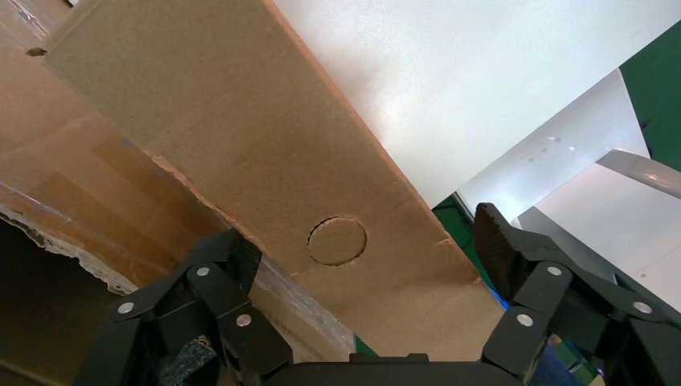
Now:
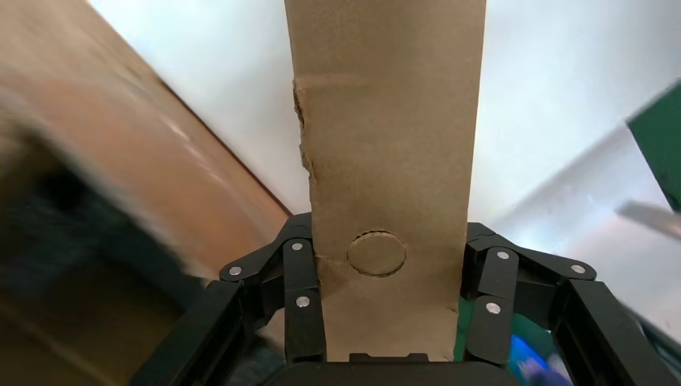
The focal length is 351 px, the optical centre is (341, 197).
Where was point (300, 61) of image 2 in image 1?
moved
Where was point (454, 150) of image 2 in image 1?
moved
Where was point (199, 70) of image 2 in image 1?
out of view
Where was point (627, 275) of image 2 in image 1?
[606, 227]
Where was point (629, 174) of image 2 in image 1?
[614, 121]
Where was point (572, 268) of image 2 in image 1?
on the gripper
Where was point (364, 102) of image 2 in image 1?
moved
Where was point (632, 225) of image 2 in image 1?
[613, 175]
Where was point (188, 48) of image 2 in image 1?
out of view
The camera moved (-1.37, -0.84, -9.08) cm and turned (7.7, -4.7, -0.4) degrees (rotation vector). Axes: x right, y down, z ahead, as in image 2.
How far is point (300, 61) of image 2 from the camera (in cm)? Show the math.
Match in image 1: it moved, so can't triangulate
Depth by eye: about 10.0 cm
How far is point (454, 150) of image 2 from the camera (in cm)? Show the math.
Match in image 1: it moved, so can't triangulate
Depth by eye: about 10.7 cm
